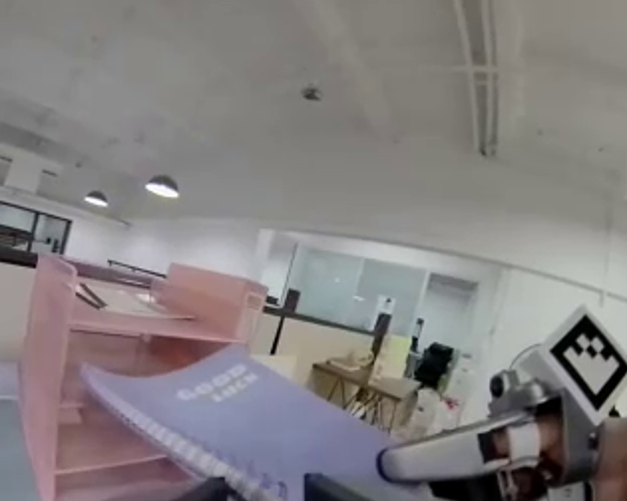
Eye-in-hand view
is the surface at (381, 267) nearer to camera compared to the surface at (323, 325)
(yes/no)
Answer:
No.
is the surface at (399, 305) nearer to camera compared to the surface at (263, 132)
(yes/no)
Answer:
No.
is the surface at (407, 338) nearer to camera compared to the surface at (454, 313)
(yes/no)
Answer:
Yes.
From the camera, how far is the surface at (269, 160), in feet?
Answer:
15.9
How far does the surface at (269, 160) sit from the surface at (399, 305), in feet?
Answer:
11.0
